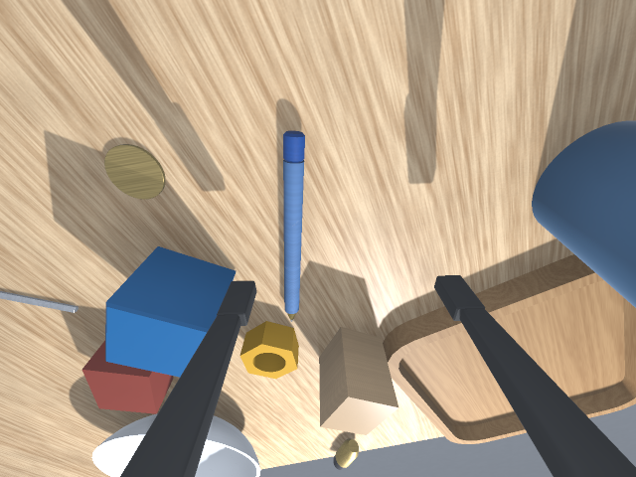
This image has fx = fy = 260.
The depth of the tray at column 550, row 332 is 7 inches.
Weighing the bowl at column 211, row 458 against the coin at column 134, row 171 for camera distance, the nearer is the coin.
Measured from the camera, the pen at column 292, row 217 is 5 inches away.
For the block at column 355, row 383 versus the spot at column 112, row 132, the deeper object is the block at column 355, row 383.
